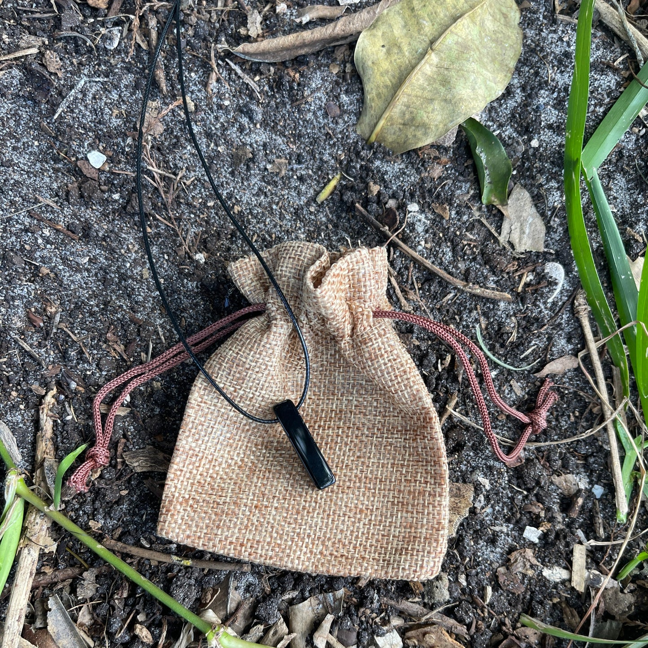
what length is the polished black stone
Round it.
0.03 metres
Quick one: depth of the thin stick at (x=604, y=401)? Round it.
0.25 metres
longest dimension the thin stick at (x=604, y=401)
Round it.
0.08 metres
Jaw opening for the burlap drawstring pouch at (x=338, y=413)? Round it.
0.10 metres
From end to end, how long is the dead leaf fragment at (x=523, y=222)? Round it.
0.02 metres
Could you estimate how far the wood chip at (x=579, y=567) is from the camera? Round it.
0.24 metres
